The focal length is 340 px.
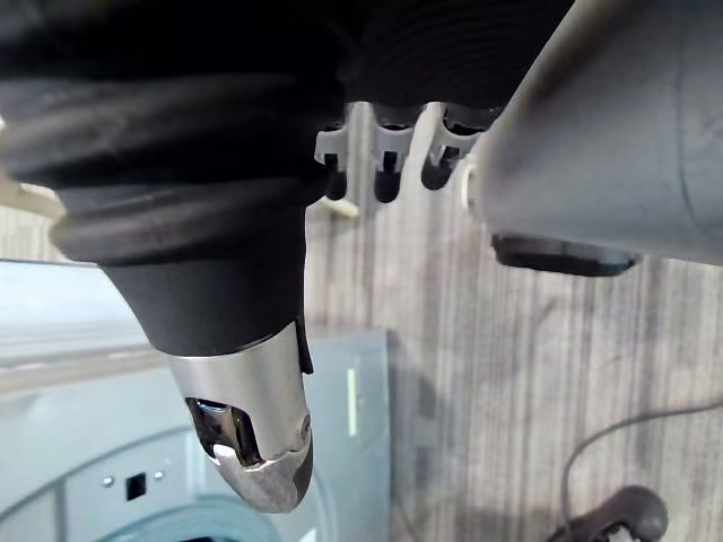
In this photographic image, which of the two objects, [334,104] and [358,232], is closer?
[334,104]

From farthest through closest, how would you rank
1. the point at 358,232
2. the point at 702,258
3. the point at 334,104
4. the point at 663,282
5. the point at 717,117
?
the point at 358,232 > the point at 663,282 > the point at 702,258 > the point at 717,117 > the point at 334,104

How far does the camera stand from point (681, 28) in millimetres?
85

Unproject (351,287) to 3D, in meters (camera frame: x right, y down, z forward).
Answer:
(0.001, 0.008, 0.652)

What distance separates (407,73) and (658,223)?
0.345 feet

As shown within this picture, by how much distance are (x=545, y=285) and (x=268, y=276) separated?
528mm

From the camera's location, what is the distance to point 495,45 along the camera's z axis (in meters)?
0.08

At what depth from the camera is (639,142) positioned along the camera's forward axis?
0.356 ft

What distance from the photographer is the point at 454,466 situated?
0.55 metres

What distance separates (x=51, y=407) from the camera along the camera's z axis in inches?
8.09

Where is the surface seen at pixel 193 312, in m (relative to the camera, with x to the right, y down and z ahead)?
(-0.029, 0.005, 0.064)

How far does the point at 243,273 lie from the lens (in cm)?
6.3

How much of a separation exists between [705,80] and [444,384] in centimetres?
52.8

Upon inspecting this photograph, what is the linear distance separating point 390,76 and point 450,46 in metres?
0.01

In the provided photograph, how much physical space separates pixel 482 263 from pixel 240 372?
527mm

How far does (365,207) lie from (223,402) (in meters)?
0.60

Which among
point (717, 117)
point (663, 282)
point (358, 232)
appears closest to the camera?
point (717, 117)

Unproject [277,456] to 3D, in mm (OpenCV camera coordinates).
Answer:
(-19, 46, 90)

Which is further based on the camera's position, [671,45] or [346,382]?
[346,382]

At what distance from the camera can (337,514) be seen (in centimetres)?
44.2

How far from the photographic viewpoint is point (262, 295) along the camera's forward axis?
0.07 meters

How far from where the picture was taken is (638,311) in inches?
17.66

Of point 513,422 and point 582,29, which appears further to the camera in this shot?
point 513,422
